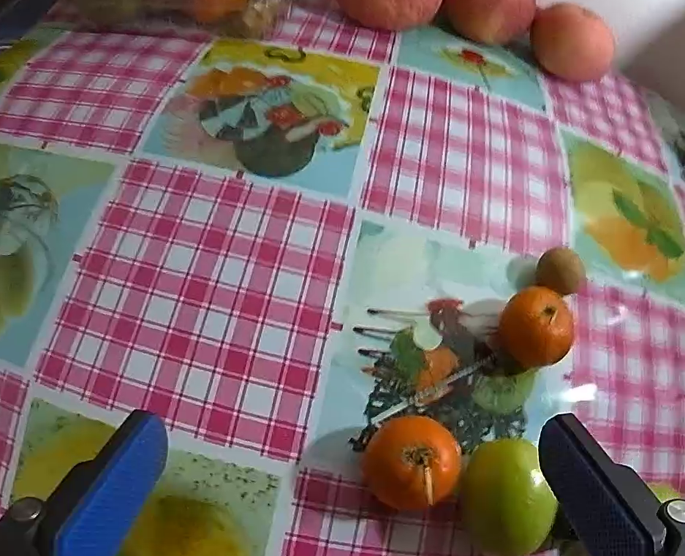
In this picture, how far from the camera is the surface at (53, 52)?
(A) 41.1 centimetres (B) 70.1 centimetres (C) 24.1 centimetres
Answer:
C
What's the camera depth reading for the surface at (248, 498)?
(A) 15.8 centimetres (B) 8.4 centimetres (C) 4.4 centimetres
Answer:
A
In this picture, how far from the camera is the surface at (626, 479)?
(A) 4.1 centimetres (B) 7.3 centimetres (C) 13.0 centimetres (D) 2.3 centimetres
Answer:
B
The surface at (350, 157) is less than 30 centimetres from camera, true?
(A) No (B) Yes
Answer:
B
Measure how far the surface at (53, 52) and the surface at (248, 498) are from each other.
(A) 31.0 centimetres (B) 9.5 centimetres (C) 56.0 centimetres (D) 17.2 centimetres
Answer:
A
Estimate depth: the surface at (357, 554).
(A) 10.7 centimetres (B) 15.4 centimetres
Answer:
B
